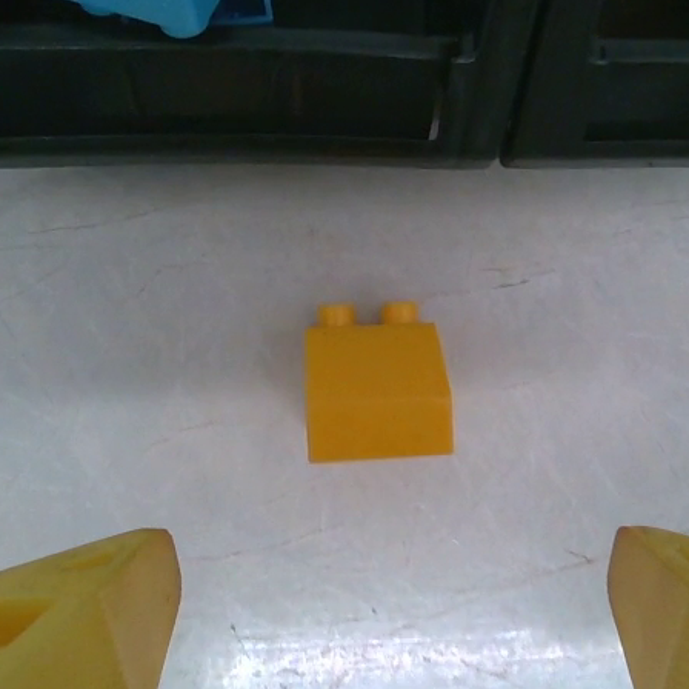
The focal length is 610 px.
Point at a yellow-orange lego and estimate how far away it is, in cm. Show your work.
Position in the image: (377, 388)
Opposite edges: (304, 384), (447, 378)
Size in pixels = sqrt((447 - 304)^2 + (384 - 378)^2) = 143 px
True size: about 3.1 cm
Depth = focal length * true size / size in pixels = 610 * 3.1 / 143 = 13.2 cm
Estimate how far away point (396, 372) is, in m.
0.135
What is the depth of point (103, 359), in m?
0.153
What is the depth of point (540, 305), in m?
0.165
